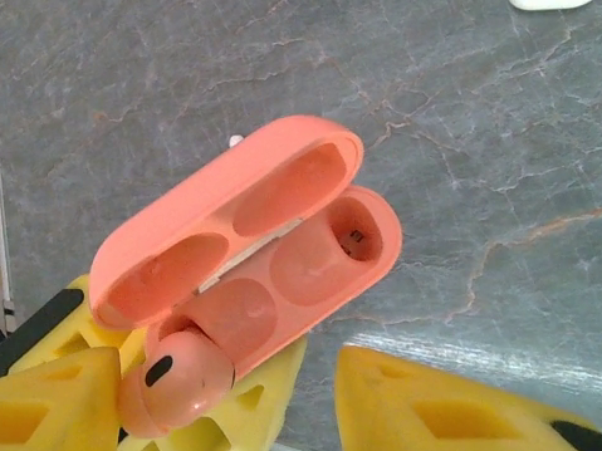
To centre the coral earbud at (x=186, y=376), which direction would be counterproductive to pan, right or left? right
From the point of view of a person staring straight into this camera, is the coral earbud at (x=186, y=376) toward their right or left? right
